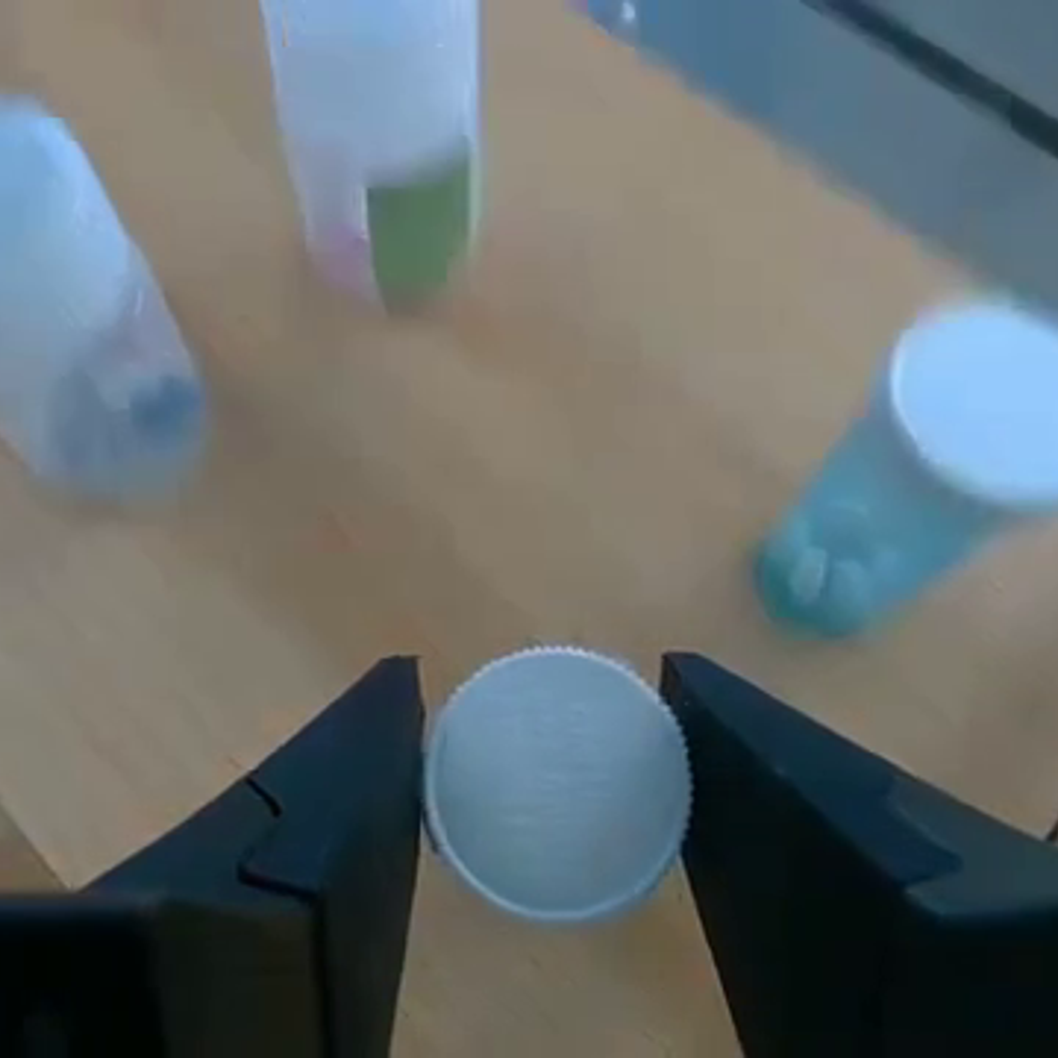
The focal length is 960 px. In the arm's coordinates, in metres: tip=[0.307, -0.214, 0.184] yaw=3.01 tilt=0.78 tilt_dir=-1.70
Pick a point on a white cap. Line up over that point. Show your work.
White cap: at (553, 789)
Spot straight below the gripper: (558, 693)
Offset right in the image ≈ -0.002 m
Offset up in the image ≈ -0.013 m
Image right, in the arm's axes = (cos(yaw), sin(yaw)) = (cos(3.01), sin(3.01)) = (-0.991, 0.131)
Image up, in the arm's axes = (-sin(yaw), cos(yaw)) = (-0.131, -0.991)
Move = offset right * image right + offset up * image up = -0.002 * (-0.991, 0.131) + (-0.013) * (-0.131, -0.991) = (0.004, 0.013) m
New position = tip + move = (0.307, -0.214) + (0.004, 0.013) = (0.311, -0.201) m
Distance to move = sqrt(0.004^2 + 0.013^2) = 0.014 m
Lined up before the move (within 0.02 m)? 0.014 < 0.02, so yes
